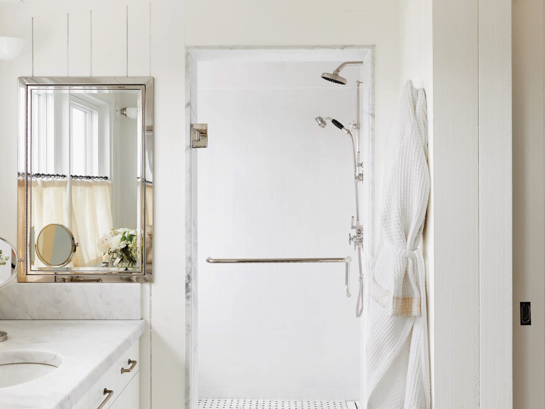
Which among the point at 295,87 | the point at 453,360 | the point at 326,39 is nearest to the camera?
the point at 453,360

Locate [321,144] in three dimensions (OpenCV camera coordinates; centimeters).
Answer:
(31, -37, 342)

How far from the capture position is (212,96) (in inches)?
136

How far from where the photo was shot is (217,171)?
3441mm

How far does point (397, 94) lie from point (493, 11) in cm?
61

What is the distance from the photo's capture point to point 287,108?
11.3 feet

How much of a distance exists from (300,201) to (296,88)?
2.32 ft

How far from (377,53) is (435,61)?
61 cm

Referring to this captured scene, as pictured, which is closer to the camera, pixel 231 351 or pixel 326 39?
pixel 326 39

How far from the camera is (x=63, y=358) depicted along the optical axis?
5.74ft

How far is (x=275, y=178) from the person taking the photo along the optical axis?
11.2ft

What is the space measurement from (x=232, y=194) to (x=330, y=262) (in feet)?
2.46

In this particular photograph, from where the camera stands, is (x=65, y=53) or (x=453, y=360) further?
(x=65, y=53)

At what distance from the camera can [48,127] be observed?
236cm

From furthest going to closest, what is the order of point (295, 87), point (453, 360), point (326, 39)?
point (295, 87)
point (326, 39)
point (453, 360)

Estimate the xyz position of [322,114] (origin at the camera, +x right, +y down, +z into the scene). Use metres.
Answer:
(0.31, -0.57, 3.43)

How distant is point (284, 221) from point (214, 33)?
141 cm

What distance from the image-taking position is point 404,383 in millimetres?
1820

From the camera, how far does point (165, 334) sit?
231cm

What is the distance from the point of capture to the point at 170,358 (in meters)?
2.31

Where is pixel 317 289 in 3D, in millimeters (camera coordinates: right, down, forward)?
(286, 543, 3433)

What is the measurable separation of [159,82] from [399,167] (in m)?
1.13

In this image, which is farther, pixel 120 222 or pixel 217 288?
pixel 217 288
